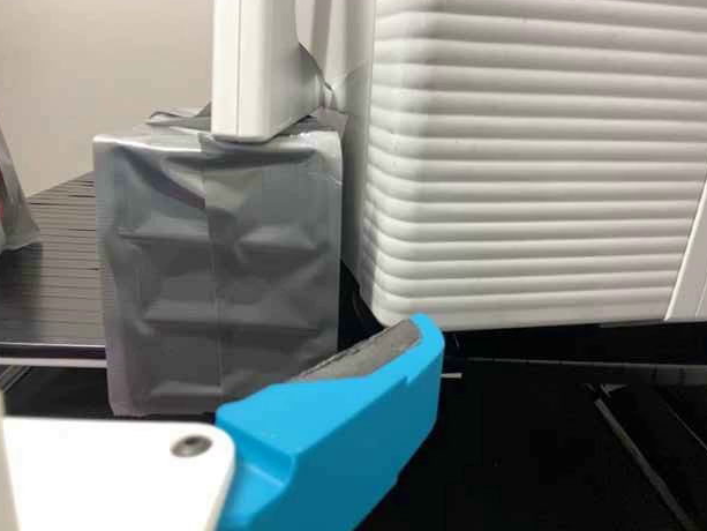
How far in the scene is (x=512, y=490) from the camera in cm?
46.0

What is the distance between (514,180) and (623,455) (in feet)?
1.42

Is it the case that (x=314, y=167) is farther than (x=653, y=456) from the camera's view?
No

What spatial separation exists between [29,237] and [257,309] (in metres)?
0.31

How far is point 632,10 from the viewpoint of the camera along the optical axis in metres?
0.17

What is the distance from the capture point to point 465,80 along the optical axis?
0.17 metres

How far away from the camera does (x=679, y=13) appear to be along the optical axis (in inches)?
6.63

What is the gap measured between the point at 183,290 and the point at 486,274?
0.12 m

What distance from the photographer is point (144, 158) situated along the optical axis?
7.15 inches

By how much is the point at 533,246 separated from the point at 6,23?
96.7 centimetres

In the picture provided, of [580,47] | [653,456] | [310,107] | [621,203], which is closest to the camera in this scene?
[580,47]

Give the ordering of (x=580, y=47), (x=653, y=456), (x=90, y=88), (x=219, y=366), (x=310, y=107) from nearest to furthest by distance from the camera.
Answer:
(x=580, y=47), (x=219, y=366), (x=310, y=107), (x=653, y=456), (x=90, y=88)

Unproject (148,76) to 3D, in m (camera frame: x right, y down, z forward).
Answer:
(-0.337, -0.310, 0.834)

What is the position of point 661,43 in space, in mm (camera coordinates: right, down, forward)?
(104, -75, 171)

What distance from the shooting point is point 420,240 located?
0.619ft

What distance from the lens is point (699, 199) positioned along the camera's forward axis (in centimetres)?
19.9

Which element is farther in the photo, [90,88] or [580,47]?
[90,88]

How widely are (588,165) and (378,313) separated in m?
0.10

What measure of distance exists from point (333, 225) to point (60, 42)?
0.85m

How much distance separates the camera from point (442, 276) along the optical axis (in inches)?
7.67

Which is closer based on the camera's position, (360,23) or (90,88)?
(360,23)

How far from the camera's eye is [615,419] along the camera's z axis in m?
0.53

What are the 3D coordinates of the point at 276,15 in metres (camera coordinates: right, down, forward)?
(-0.027, -0.086, 0.175)
